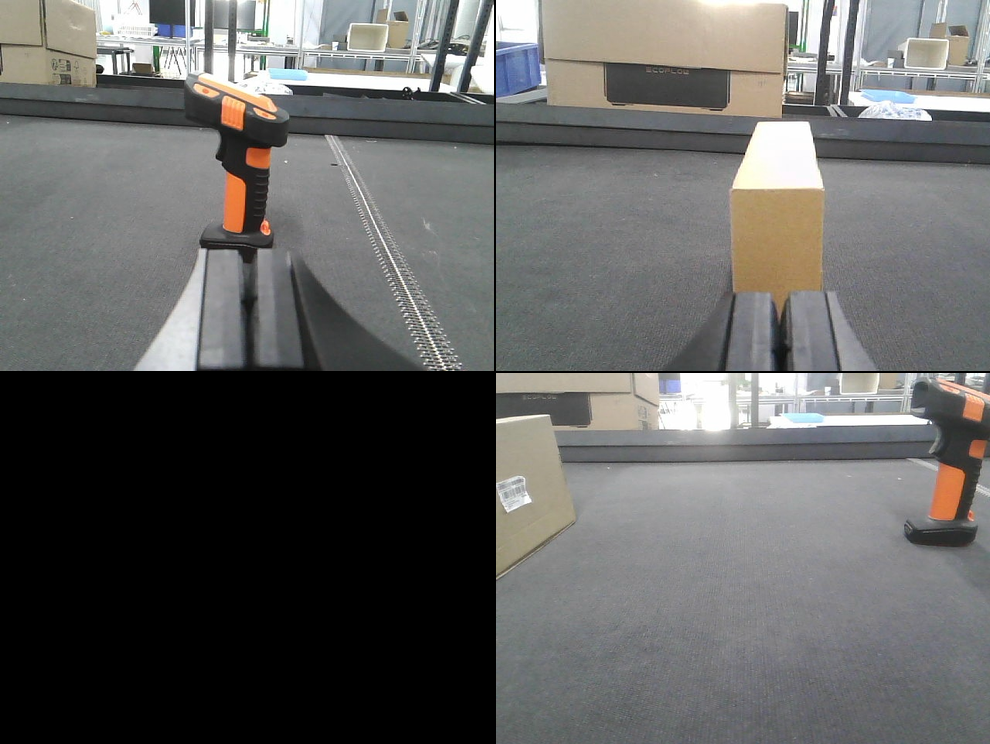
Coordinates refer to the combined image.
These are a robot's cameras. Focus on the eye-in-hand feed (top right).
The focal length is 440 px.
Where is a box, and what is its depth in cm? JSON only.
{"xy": [775, 214], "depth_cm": 25.1}
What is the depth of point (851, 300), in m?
0.423
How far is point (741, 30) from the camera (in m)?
0.873
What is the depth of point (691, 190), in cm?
69.1
